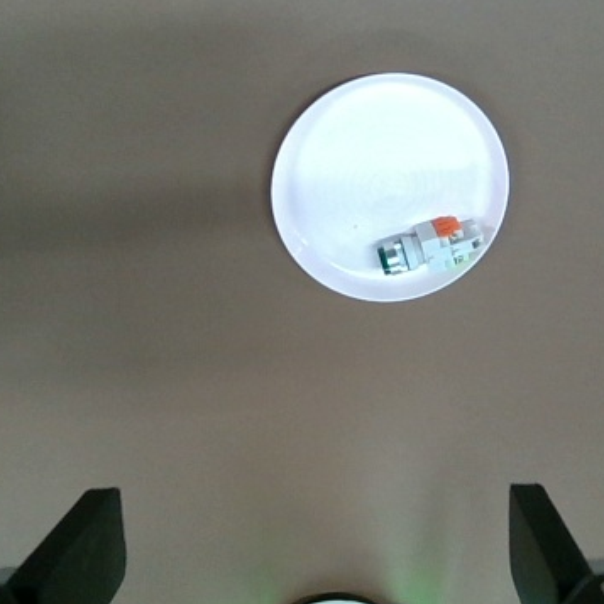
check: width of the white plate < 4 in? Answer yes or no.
no
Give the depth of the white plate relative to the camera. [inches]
20
